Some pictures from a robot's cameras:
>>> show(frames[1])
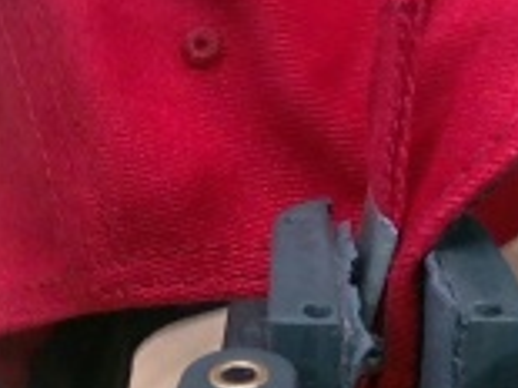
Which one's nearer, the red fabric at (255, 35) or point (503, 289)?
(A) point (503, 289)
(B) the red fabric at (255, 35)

(A)

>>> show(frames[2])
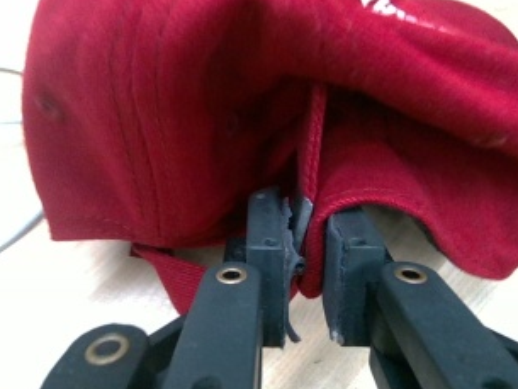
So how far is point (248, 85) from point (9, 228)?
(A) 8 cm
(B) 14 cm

(B)

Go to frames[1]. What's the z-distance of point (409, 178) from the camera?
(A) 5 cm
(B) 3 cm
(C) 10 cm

(C)

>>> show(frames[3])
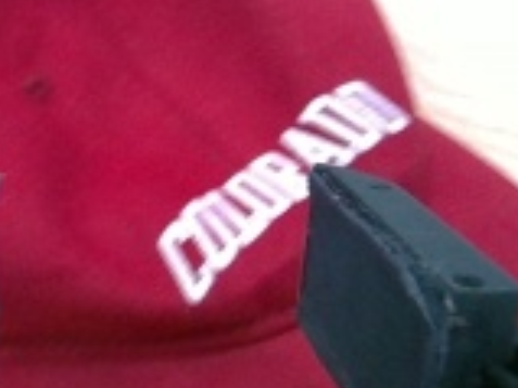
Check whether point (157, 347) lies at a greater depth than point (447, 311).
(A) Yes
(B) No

(A)

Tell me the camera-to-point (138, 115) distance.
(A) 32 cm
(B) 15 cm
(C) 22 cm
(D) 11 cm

(C)

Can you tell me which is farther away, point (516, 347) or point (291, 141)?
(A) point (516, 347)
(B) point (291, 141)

(B)

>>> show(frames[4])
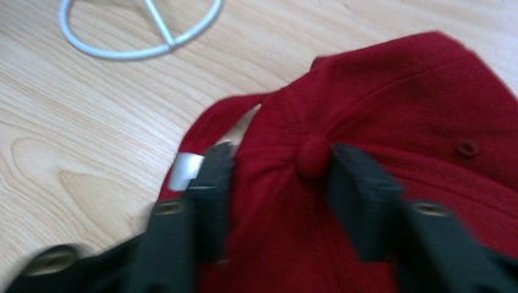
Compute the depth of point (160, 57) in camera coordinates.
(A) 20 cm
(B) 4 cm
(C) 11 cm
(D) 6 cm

(A)

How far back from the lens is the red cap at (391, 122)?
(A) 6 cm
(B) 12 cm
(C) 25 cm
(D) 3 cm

(B)

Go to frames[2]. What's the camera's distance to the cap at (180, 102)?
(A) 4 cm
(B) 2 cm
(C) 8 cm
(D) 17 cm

(C)

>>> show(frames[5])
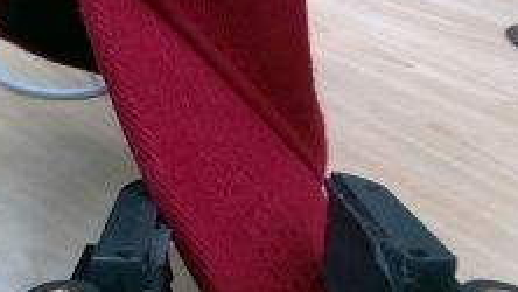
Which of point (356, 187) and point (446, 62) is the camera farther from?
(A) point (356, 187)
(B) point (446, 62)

(B)

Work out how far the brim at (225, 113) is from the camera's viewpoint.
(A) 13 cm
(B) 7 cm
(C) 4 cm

(A)

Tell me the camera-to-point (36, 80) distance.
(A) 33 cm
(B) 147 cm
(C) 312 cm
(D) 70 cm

(A)

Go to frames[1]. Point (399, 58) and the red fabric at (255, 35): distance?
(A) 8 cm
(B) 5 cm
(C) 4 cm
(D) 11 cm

(C)

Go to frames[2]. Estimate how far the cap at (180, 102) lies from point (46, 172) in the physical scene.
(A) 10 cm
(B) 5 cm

(B)

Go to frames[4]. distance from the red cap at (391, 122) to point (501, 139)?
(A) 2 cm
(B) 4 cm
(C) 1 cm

(B)

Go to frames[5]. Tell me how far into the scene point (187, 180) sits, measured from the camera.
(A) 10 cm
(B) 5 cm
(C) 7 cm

(A)

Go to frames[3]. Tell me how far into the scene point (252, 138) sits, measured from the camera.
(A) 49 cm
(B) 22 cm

(B)

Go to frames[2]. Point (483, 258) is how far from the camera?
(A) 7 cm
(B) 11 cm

(B)

